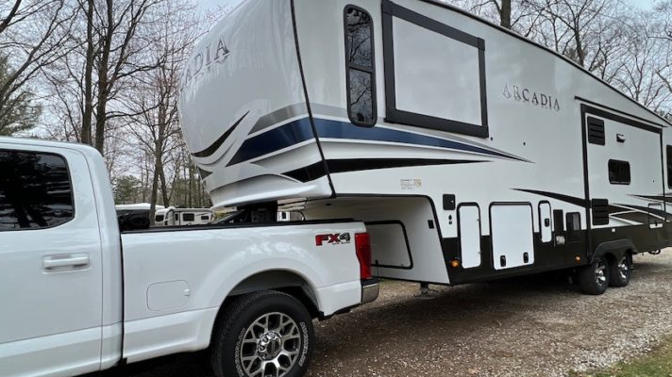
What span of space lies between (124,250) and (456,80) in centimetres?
356

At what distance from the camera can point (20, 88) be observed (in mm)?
12105

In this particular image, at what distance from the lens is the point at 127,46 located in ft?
39.0

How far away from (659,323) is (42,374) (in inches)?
245

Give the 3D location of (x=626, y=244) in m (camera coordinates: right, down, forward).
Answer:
(4.73, 0.94, 7.09)

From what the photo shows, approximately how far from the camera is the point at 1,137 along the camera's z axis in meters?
2.46

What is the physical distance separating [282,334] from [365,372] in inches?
37.5

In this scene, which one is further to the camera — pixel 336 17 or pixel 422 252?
pixel 422 252

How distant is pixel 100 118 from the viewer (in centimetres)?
1135

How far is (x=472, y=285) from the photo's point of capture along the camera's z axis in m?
7.89

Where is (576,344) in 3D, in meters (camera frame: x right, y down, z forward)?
(2.50, 1.64, 4.44)

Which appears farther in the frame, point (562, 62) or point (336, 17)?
point (562, 62)

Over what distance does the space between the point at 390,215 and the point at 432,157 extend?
78cm

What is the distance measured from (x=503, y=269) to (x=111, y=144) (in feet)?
71.2

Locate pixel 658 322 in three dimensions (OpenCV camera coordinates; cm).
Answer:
(387, 163, 517)

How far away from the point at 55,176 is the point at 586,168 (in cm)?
649

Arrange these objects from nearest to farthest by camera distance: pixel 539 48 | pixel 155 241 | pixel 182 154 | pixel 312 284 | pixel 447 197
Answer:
pixel 155 241, pixel 312 284, pixel 447 197, pixel 539 48, pixel 182 154

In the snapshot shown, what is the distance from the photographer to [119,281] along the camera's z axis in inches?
101

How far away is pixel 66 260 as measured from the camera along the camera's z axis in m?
2.40

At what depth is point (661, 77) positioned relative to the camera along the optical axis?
33.6 m

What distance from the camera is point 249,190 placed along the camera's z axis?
402 cm

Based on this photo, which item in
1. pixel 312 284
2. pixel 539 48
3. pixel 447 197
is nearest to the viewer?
pixel 312 284

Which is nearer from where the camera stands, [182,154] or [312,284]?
[312,284]
